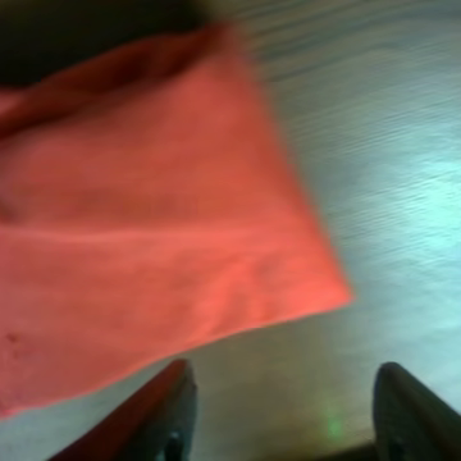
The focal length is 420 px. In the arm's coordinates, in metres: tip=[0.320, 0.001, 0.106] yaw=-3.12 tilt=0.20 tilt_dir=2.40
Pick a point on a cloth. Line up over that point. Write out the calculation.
Cloth: at (100, 236)
Spot straight below the gripper: (254, 210)
Error right in the picture ≈ -0.058 m
Error up in the picture ≈ -0.005 m
Picture right, in the arm's axes = (cos(yaw), sin(yaw)) = (cos(-3.12), sin(-3.12)) = (-1.000, -0.022)
Picture up, in the arm's axes = (-sin(yaw), cos(yaw)) = (0.022, -1.000)
Move = error right × picture right + error up × picture up = -0.058 × (-1.000, -0.022) + (-0.005) × (0.022, -1.000) = (0.058, 0.006) m
New position = tip + move = (0.320, 0.001) + (0.058, 0.006) = (0.378, 0.007) m
Length of the move = √(0.058² + 0.006²) = 0.058 m
Already lined up (within 0.02 m)? 0.058 ≥ 0.02, so no
